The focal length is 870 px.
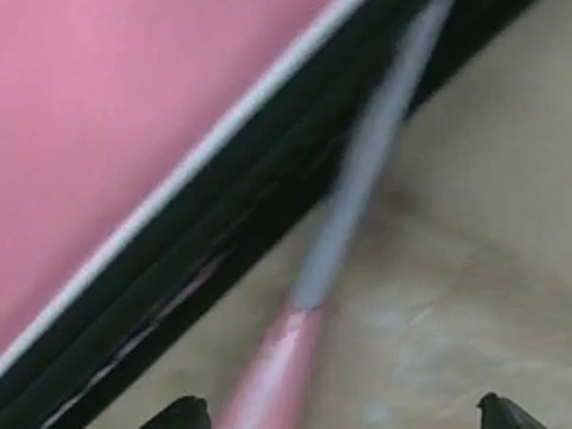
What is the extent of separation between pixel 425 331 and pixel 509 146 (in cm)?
4.9

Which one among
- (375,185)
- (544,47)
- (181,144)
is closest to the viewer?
(181,144)

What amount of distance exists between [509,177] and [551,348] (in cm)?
4.2

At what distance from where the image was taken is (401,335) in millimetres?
208

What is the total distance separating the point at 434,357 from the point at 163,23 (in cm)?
10.3

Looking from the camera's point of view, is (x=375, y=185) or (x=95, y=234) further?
(x=375, y=185)

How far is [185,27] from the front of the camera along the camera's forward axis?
0.149m

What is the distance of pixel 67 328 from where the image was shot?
0.167 m

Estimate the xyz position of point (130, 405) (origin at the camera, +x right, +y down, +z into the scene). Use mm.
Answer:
(-44, 54, 244)

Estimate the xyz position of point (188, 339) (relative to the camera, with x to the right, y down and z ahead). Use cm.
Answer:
(-2.6, 3.3, 23.0)

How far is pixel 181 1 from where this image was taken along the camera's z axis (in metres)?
0.149

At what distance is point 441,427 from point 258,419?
47 millimetres

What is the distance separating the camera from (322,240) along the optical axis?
20.1 centimetres

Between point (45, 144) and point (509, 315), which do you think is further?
point (509, 315)

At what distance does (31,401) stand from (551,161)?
12.0cm

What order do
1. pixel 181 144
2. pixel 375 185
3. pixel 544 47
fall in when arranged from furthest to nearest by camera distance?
1. pixel 375 185
2. pixel 544 47
3. pixel 181 144

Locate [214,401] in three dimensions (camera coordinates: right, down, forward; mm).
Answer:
(-19, 51, 233)

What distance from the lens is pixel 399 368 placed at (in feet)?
0.692

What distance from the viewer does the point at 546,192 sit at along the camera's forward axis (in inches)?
7.31

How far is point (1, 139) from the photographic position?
0.167 metres

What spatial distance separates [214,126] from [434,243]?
71mm

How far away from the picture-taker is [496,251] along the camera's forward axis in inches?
7.61

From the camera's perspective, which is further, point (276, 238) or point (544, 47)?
point (276, 238)
